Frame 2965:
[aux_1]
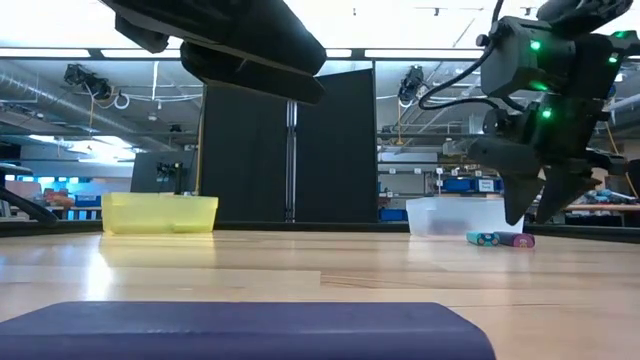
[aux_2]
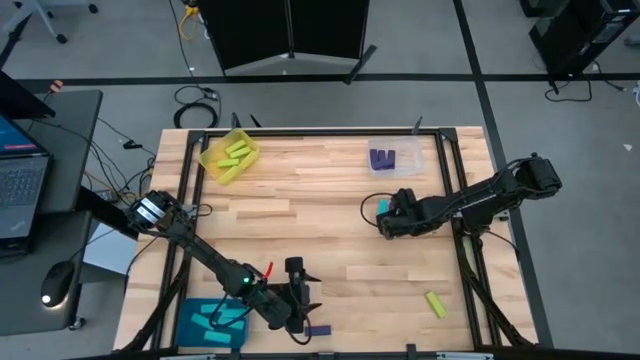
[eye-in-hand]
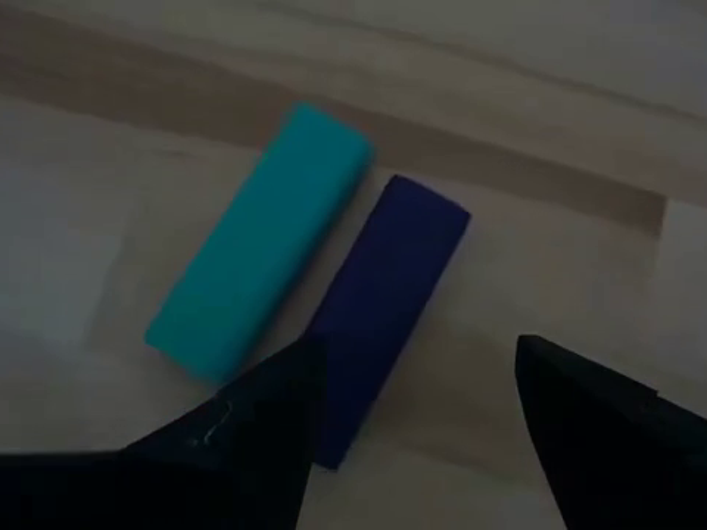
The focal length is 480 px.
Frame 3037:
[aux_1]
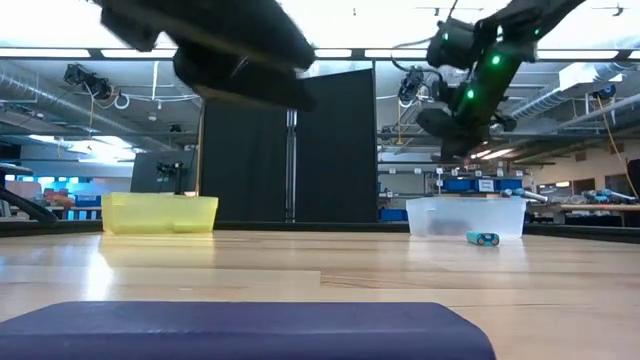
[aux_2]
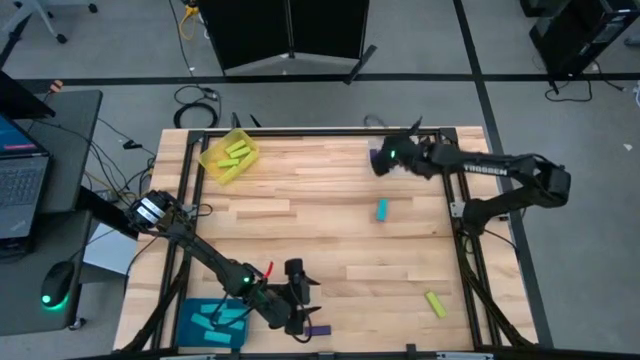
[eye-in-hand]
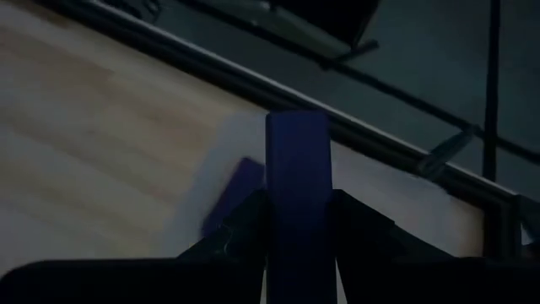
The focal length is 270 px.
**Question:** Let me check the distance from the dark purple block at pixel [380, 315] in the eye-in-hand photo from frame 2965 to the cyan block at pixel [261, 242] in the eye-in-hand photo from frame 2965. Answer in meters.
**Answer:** 0.036

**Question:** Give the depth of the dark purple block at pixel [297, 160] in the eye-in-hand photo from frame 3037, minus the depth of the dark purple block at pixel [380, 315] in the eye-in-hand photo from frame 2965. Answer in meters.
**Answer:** -0.024

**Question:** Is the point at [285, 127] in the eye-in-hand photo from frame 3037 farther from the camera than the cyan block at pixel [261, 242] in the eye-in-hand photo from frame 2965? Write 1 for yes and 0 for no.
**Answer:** 0

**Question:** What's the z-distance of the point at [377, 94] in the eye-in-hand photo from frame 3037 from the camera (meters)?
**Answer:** 1.464

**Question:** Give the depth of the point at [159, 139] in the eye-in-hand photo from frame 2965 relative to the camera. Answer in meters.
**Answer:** 0.145

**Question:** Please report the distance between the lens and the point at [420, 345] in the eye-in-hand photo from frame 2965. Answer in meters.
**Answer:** 0.133

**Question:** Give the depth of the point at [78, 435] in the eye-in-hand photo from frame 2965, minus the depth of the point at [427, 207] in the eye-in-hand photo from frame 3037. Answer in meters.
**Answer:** -0.123

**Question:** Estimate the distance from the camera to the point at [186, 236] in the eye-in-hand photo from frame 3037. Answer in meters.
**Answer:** 0.224

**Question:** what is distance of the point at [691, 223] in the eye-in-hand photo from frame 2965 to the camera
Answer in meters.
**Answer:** 0.134

